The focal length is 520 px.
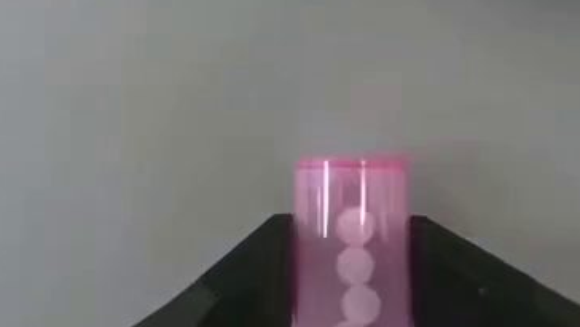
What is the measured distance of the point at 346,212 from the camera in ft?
0.314

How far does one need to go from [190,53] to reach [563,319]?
0.095 metres

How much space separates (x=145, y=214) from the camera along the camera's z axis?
0.123m

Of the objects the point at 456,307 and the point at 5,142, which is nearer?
the point at 456,307

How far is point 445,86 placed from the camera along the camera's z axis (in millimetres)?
118

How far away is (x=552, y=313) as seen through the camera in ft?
0.210

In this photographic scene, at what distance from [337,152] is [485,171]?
0.034 metres

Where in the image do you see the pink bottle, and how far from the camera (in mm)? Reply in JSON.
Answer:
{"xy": [349, 286], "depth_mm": 94}

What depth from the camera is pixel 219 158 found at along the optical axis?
12.2cm

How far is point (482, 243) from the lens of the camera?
116 mm

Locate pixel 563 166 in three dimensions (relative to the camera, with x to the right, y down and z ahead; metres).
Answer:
(0.062, 0.001, 0.115)

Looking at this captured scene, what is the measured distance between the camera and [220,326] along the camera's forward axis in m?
0.063

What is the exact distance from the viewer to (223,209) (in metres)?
0.122

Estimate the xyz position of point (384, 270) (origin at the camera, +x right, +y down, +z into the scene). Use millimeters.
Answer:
(18, 20, 95)

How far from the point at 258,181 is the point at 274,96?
20 millimetres

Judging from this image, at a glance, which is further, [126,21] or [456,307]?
[126,21]
